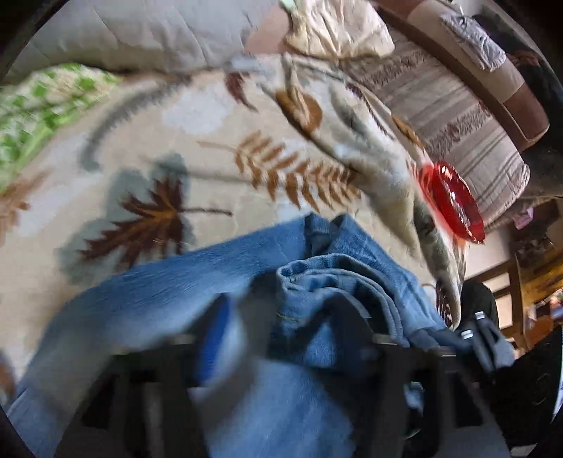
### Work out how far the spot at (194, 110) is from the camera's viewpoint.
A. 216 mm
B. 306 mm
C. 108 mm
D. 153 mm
A. 216 mm

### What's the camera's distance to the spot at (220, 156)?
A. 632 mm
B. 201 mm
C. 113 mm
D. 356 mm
B. 201 mm

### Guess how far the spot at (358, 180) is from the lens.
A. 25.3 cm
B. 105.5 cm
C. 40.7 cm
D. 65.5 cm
A. 25.3 cm

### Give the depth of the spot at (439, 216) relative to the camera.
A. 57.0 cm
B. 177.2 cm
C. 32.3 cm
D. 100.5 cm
C. 32.3 cm

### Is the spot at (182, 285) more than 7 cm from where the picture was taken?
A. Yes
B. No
A. Yes

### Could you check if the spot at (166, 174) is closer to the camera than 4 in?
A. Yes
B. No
B. No

